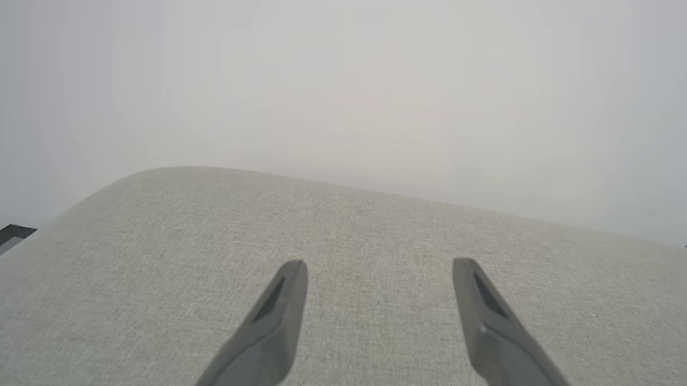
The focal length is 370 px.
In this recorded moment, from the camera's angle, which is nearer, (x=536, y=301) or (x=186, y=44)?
(x=536, y=301)

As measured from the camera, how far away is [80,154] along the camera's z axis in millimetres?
652

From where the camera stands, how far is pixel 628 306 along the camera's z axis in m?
0.227

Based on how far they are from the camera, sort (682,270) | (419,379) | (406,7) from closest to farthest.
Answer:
(419,379) < (682,270) < (406,7)

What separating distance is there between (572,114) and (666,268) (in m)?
0.286

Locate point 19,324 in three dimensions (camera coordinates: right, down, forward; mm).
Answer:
(-188, 76, 223)

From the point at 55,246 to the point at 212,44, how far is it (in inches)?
13.46

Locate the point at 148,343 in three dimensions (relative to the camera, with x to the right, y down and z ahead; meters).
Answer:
(-0.106, 0.083, 0.208)

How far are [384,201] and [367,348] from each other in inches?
6.16

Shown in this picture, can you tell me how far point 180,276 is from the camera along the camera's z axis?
252 millimetres

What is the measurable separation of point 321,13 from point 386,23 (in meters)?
0.084

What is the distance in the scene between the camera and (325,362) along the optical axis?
0.196m

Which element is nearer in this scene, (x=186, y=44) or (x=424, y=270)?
(x=424, y=270)

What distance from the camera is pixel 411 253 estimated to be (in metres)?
0.271

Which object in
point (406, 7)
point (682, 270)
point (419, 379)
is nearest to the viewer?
point (419, 379)

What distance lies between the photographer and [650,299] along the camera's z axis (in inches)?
9.20

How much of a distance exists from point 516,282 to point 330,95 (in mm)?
376

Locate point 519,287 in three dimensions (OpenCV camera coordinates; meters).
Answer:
(0.122, 0.066, 0.242)

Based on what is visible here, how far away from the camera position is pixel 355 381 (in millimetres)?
186

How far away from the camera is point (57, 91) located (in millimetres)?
603

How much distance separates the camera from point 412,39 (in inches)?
18.73

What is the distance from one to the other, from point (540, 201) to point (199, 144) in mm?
548
